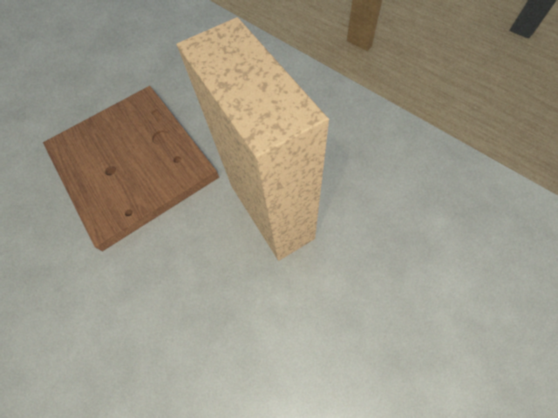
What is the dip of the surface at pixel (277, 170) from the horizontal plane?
approximately 90 deg
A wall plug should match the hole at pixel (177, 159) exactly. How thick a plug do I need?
approximately 1.0 centimetres
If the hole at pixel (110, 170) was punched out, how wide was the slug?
approximately 1.4 centimetres
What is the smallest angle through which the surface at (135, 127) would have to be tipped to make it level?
approximately 0 deg
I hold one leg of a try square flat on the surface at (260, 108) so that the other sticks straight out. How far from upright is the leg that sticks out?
approximately 0 deg
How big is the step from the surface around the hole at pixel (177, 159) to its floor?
approximately 0.6 centimetres
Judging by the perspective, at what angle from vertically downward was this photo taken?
approximately 26 deg
